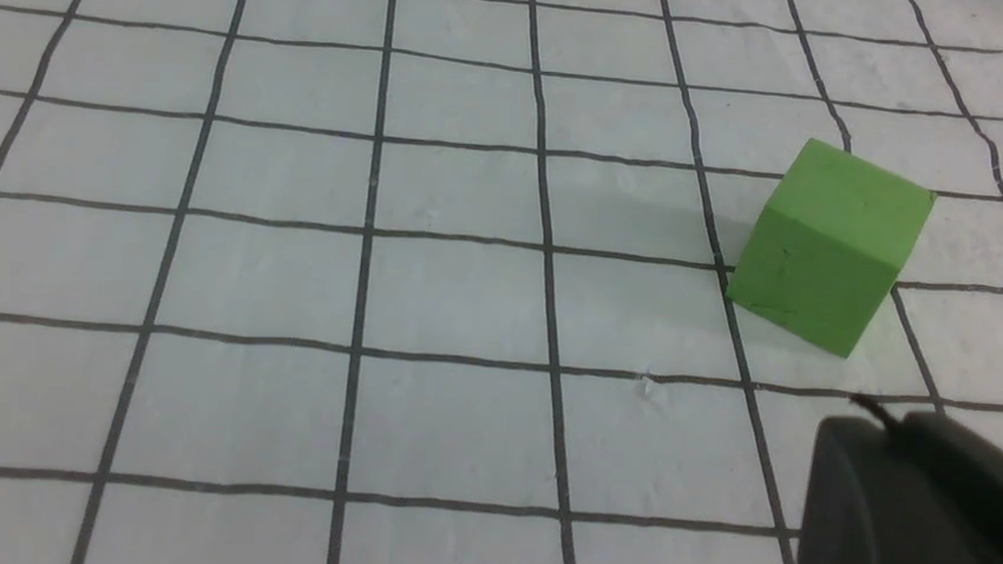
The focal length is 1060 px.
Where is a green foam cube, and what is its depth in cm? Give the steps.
Pixel: (843, 217)
Edge pixels: (787, 329), (870, 165)
Size in pixels = √((870 − 787)² + (329 − 165)²) = 184 px
Actual size ≈ 4.6 cm
Distance = focal length × actual size / size in pixels = 1060 × 4.6 / 184 = 26.5 cm
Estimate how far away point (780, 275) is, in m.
0.265
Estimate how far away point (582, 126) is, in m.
0.323
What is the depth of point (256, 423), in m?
0.232
